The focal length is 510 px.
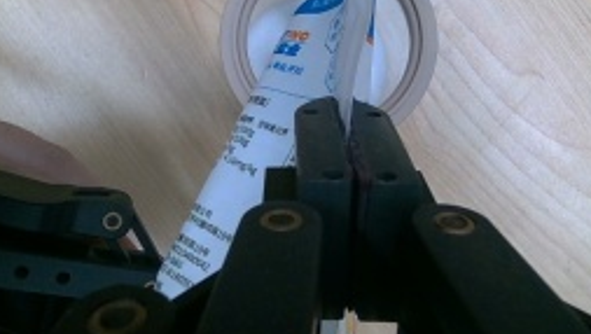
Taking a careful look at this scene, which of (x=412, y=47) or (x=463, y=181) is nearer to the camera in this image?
(x=412, y=47)

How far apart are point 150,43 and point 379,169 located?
8.51 inches

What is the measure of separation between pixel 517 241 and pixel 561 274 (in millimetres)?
31

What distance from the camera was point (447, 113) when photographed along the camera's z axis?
277 millimetres

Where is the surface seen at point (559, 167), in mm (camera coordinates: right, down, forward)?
(146, 0, 281)

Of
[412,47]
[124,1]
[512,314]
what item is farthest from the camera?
[124,1]

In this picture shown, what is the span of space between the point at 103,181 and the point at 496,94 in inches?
8.61

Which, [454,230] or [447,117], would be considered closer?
[454,230]

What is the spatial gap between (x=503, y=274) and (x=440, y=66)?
22.8 centimetres

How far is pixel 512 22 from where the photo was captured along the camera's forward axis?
274 millimetres

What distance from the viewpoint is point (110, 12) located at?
10.52 inches

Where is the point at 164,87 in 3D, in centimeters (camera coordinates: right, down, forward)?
(-7.0, -4.3, 27.1)

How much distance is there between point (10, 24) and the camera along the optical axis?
0.874 feet

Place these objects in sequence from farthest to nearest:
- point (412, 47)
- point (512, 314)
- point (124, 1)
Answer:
1. point (124, 1)
2. point (412, 47)
3. point (512, 314)

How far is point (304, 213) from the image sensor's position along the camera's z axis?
7.7 cm

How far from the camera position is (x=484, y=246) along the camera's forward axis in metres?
0.070

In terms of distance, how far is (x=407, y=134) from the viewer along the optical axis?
27.7 centimetres

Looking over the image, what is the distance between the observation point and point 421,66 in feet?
0.598

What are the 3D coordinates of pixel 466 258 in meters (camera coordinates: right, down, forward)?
(0.022, 0.012, 0.067)

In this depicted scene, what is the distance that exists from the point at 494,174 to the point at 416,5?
13.4 centimetres

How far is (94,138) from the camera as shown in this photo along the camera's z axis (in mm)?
272

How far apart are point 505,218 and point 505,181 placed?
21 millimetres

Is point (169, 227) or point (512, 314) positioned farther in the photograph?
point (169, 227)
